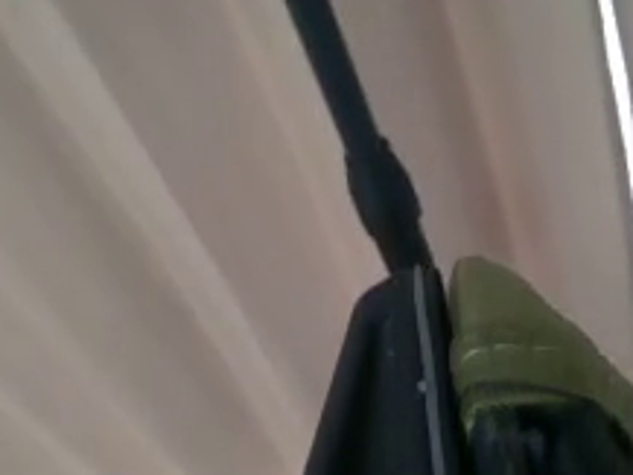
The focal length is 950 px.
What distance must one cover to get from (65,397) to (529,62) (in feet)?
2.411

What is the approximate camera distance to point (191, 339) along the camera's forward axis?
1042 mm

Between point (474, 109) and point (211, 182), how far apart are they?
24.4 centimetres

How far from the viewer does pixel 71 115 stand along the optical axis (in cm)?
82.7

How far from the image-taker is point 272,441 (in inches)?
46.46

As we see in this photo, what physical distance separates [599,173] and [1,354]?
28.29 inches

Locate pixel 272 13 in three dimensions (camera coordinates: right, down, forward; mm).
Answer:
(-30, -165, 732)

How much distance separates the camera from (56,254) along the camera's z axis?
3.175ft

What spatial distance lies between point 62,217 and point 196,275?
0.451 ft

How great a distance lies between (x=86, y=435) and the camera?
1.236m

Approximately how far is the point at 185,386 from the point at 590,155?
1.869ft

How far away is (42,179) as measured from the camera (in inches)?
35.14

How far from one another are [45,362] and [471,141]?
0.598 m

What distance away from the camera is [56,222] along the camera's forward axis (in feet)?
3.065

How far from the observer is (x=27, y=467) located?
1.334 m

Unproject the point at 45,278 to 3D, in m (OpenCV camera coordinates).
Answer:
(-0.276, 0.044, 0.998)

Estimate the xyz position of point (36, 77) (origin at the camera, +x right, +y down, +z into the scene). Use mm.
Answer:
(-225, -128, 804)

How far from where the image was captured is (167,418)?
117.2 centimetres
